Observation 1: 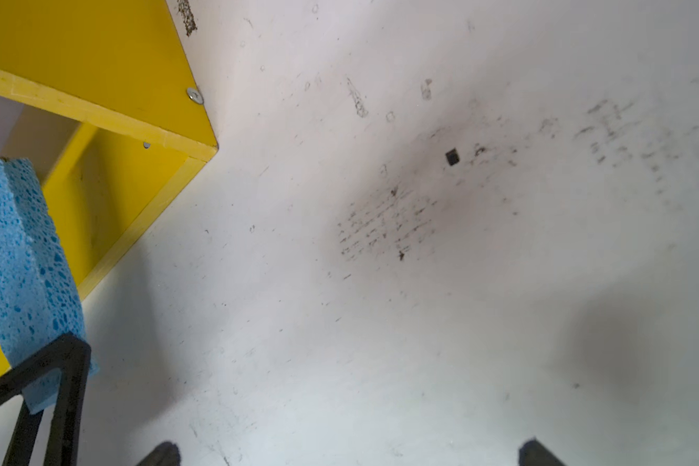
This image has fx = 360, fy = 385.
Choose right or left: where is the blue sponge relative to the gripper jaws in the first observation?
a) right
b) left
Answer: b) left
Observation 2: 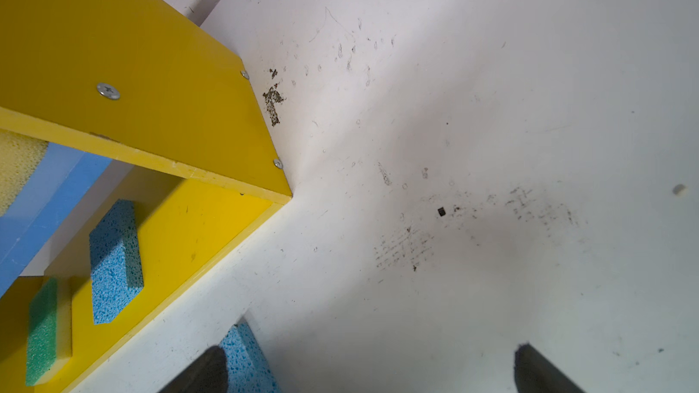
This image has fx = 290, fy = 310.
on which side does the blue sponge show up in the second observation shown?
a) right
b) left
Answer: b) left
